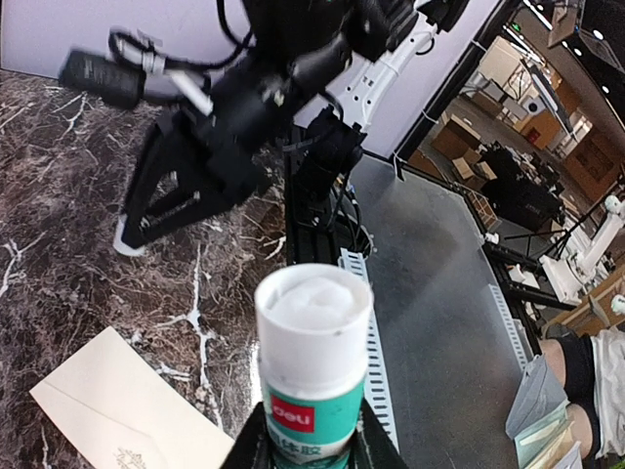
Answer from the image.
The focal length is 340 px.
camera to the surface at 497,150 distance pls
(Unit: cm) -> 320 centimeters.
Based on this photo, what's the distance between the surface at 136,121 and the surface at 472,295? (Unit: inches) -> Around 27 inches.
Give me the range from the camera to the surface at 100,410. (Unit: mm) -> Looks like 231 millimeters.
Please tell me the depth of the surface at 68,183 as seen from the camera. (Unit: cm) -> Maybe 37 centimeters.
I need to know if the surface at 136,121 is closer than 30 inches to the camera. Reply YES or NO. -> YES
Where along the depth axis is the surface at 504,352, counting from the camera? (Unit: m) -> Depth: 0.52 meters.
